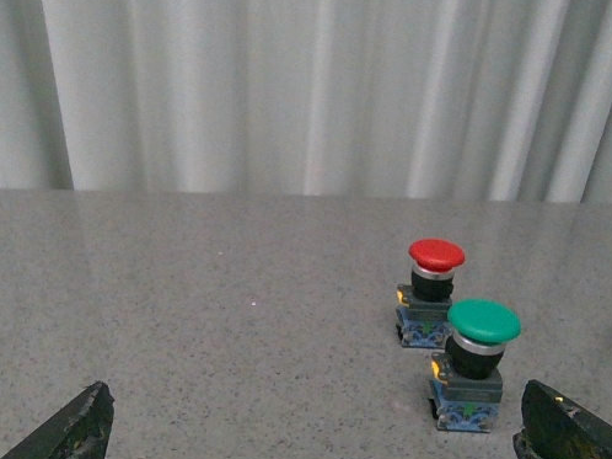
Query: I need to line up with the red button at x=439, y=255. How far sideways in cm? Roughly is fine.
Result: 11 centimetres right.
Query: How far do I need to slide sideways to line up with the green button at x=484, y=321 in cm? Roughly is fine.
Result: 11 centimetres right.
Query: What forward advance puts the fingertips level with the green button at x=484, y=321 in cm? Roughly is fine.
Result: 14 centimetres.
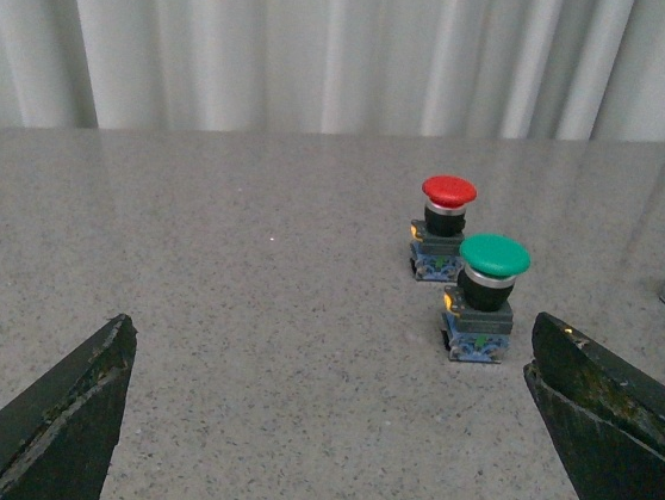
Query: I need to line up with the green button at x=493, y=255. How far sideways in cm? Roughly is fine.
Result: 11 centimetres right.
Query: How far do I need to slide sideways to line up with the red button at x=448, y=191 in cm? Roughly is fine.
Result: 11 centimetres right.
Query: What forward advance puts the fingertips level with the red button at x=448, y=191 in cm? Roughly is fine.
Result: 22 centimetres.
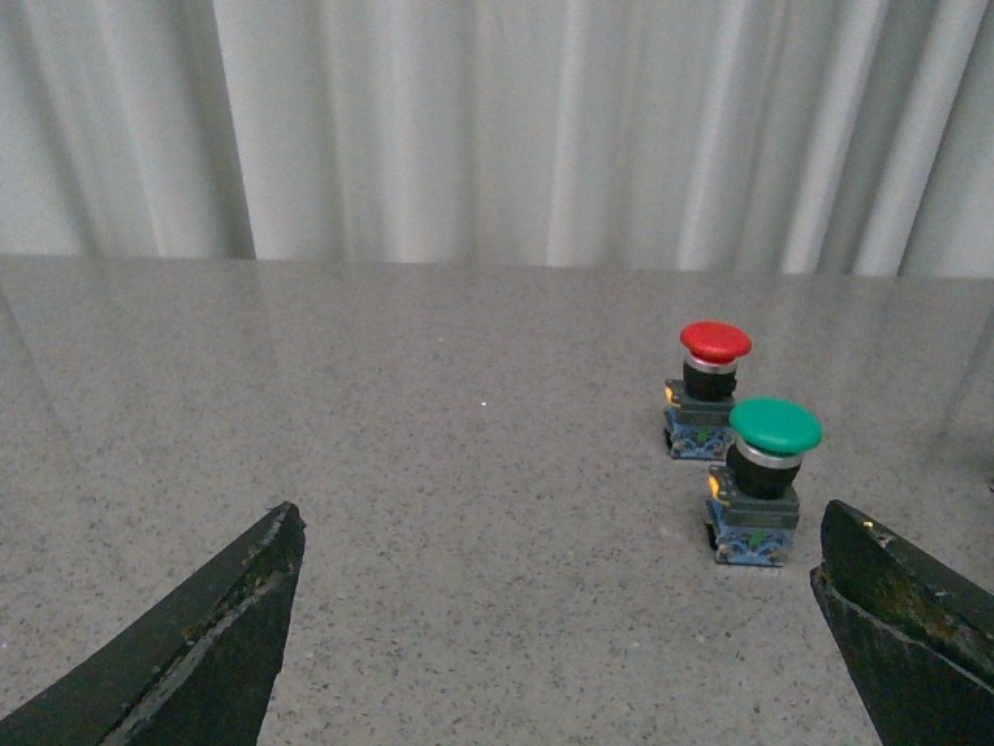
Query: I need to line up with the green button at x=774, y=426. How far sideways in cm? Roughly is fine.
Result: 11 centimetres right.
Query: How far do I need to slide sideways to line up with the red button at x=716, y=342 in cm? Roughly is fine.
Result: 11 centimetres right.
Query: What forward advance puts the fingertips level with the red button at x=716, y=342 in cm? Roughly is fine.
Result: 22 centimetres.
